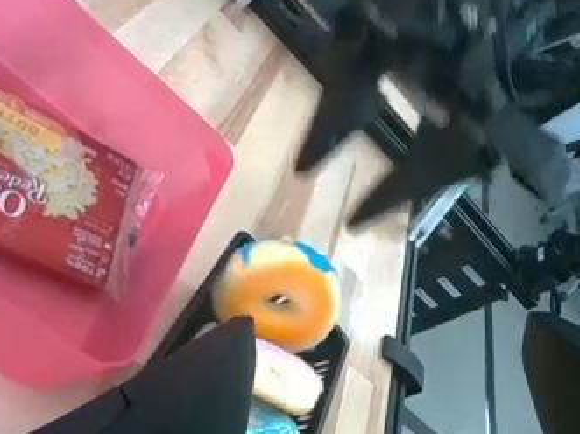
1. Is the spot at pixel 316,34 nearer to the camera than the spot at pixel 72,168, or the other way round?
the spot at pixel 72,168
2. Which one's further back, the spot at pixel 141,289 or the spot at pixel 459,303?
the spot at pixel 459,303
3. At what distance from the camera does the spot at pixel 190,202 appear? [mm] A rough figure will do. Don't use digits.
three hundred eighty-one millimetres
